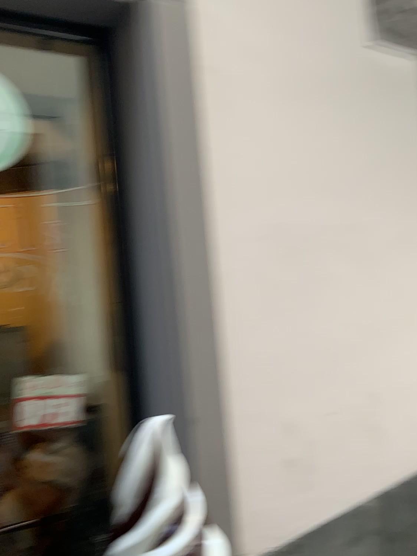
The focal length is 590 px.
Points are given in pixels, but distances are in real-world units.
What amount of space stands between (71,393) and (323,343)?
91cm

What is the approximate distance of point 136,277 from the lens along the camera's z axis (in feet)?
6.25

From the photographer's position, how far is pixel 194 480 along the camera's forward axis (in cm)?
183

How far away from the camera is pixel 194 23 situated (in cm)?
196

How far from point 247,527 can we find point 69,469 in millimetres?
1328

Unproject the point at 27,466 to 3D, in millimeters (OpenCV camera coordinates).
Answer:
(-920, 958, 3020)

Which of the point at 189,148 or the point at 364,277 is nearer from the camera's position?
the point at 189,148

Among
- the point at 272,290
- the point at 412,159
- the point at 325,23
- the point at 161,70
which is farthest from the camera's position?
the point at 412,159

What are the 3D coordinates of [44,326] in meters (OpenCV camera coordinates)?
(-1.16, 0.35, 4.23)

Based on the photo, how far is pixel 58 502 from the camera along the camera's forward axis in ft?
9.52

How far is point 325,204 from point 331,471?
39.0 inches

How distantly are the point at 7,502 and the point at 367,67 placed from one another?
8.45 ft

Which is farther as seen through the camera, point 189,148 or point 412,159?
point 412,159

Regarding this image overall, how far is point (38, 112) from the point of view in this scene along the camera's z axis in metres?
2.87

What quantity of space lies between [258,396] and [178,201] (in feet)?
2.32

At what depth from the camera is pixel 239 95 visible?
205cm

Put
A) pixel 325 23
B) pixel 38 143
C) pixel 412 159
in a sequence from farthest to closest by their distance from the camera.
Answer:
pixel 38 143 > pixel 412 159 > pixel 325 23

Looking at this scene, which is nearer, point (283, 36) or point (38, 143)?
point (283, 36)

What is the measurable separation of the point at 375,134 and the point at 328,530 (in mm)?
1552

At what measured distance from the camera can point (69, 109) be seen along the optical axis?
2.73 meters

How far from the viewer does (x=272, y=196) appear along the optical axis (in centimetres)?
210

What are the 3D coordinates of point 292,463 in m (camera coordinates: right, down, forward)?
(0.29, 0.65, 2.06)

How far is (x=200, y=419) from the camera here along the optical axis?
6.10 ft
